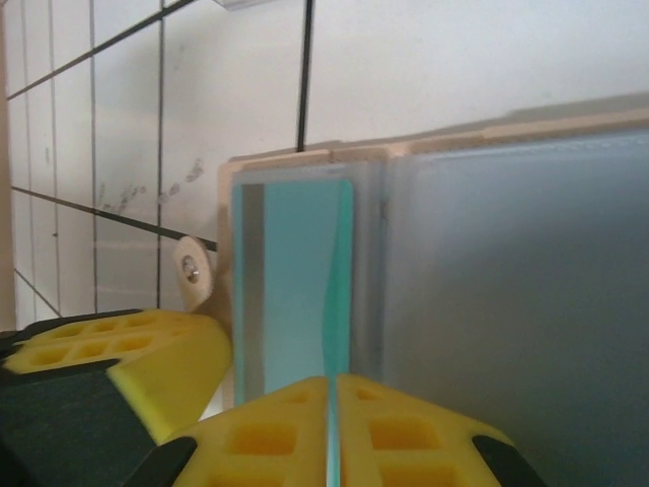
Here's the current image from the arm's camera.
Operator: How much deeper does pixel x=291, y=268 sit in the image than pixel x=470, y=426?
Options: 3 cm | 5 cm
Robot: 5 cm
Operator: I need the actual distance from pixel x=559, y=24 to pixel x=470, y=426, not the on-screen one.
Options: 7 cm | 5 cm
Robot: 7 cm
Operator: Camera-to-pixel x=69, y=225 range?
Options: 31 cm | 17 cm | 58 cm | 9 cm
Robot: 31 cm
